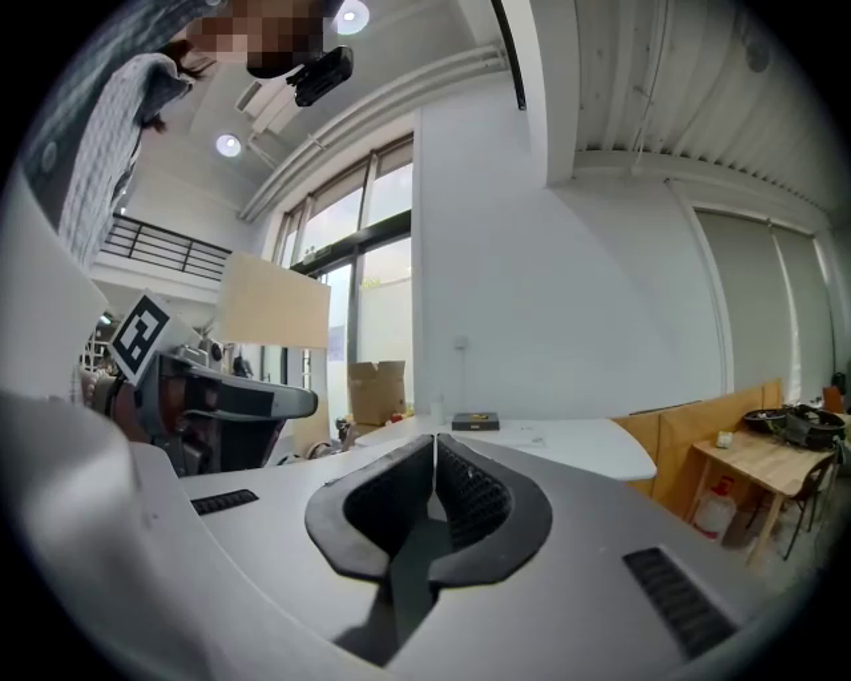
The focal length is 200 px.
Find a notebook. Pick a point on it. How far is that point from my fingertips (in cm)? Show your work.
Where the fingertips would meet: at (421, 432), depth ≈ 10.7 cm
Notebook: at (475, 422), depth ≈ 93.6 cm
Forward = object depth - fingertip depth = 93.6 - 10.7 = 82.9 cm
Right of the fingertips ≈ 21.1 cm
Down from the fingertips ≈ 36.2 cm
Total distance = √(forward² + right² + down²) = √(82.9² + 21.1² + 36.2²) = 92.9 cm
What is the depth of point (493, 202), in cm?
136.9
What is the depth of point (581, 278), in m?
1.086
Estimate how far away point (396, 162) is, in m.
2.505
